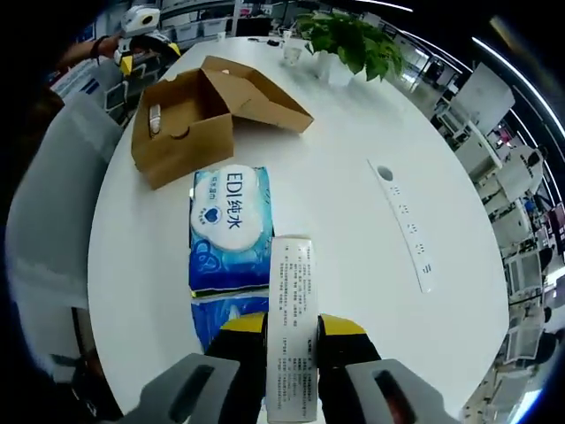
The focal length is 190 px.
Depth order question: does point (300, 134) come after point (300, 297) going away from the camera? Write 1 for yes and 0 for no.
1

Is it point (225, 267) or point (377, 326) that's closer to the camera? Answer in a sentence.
Comparing point (225, 267) and point (377, 326), the smaller distance from the camera belongs to point (225, 267).

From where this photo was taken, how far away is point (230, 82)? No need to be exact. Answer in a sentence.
The estimated depth of point (230, 82) from the camera is 0.34 metres.

